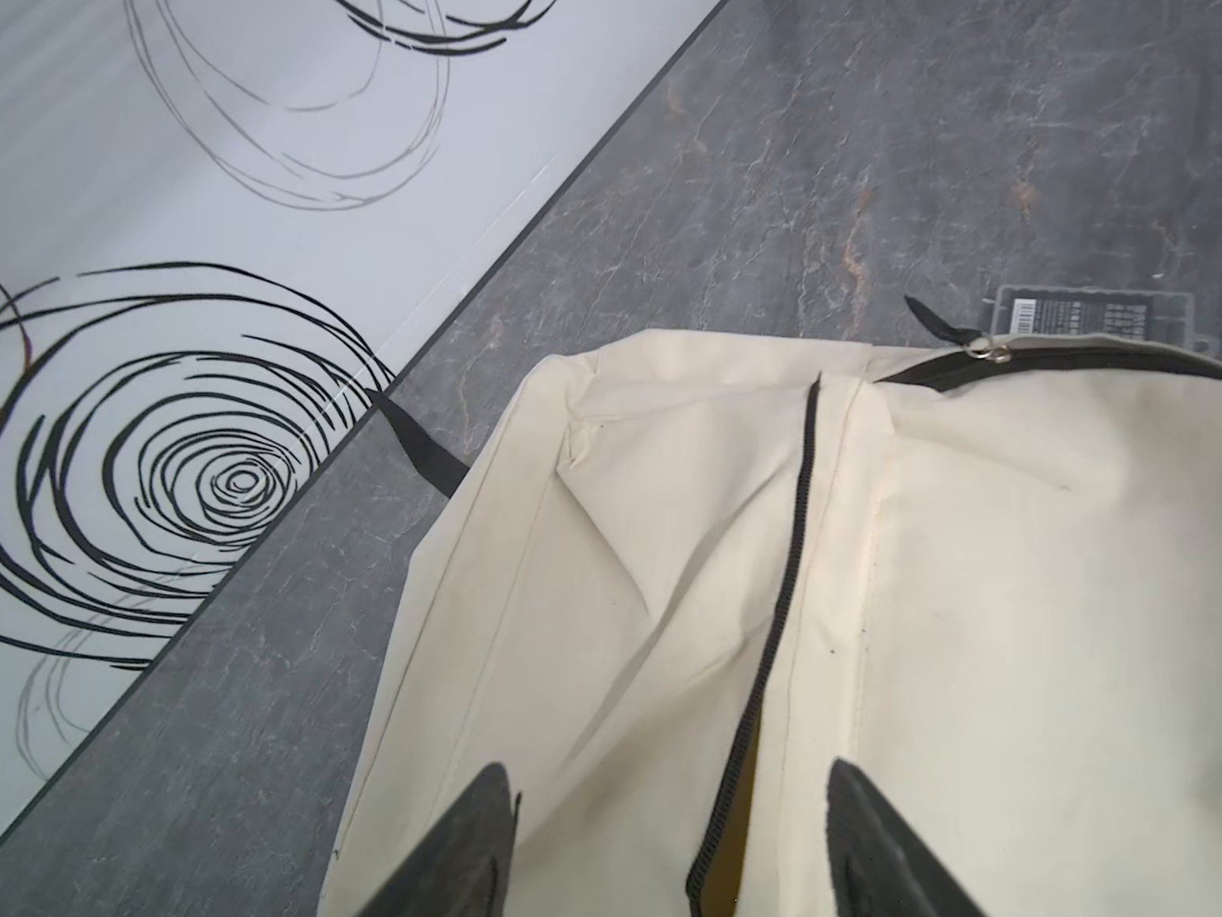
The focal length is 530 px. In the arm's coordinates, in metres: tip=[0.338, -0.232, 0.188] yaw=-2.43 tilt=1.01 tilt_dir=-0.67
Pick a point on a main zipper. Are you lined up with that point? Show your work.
Main zipper: pixel (742, 740)
Where the gripper would land if it went straight down: (759, 790)
Gap right in the image ~ -0.004 m
Gap up in the image ~ 0.014 m
Image right, in the arm's axes = (cos(yaw), sin(yaw)) = (cos(-2.43), sin(-2.43)) = (-0.757, -0.653)
Image up, in the arm's axes = (-sin(yaw), cos(yaw)) = (0.653, -0.757)
Move = gap right * image right + gap up * image up = -0.004 * (-0.757, -0.653) + 0.014 * (0.653, -0.757) = (0.012, -0.008) m
Target = tip + move = (0.338, -0.232) + (0.012, -0.008) = (0.350, -0.240) m
Length of the move = sqrt(0.012**2 + (-0.008)**2) = 0.014 m
Lined up (within 0.02 m)? 0.014 < 0.02, so yes
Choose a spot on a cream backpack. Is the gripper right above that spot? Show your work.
Cream backpack: pixel (901, 648)
Where the gripper would land if it went straight down: (759, 790)
Gap right in the image ~ 0.056 m
Gap up in the image ~ 0.047 m
Image right, in the arm's axes = (cos(yaw), sin(yaw)) = (cos(-2.43), sin(-2.43)) = (-0.757, -0.653)
Image up, in the arm's axes = (-sin(yaw), cos(yaw)) = (0.653, -0.757)
Move = gap right * image right + gap up * image up = 0.056 * (-0.757, -0.653) + 0.047 * (0.653, -0.757) = (-0.012, -0.072) m
Target = tip + move = (0.338, -0.232) + (-0.012, -0.072) = (0.326, -0.304) m
Length of the move = sqrt((-0.012)**2 + (-0.072)**2) = 0.073 m
Lined up (within 0.02 m)? 0.073 >= 0.02, so no
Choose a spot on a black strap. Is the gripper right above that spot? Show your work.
Black strap: pixel (442, 469)
Where the gripper would land if it went straight down: (759, 790)
Gap right in the image ~ -0.235 m
Gap up in the image ~ 0.202 m
Image right, in the arm's axes = (cos(yaw), sin(yaw)) = (cos(-2.43), sin(-2.43)) = (-0.757, -0.653)
Image up, in the arm's axes = (-sin(yaw), cos(yaw)) = (0.653, -0.757)
Move = gap right * image right + gap up * image up = -0.235 * (-0.757, -0.653) + 0.202 * (0.653, -0.757) = (0.310, 0.001) m
Target = tip + move = (0.338, -0.232) + (0.310, 0.001) = (0.648, -0.231) m
Length of the move = sqrt(0.310**2 + 0.001**2) = 0.310 m
Lined up (within 0.02 m)? 0.310 >= 0.02, so no
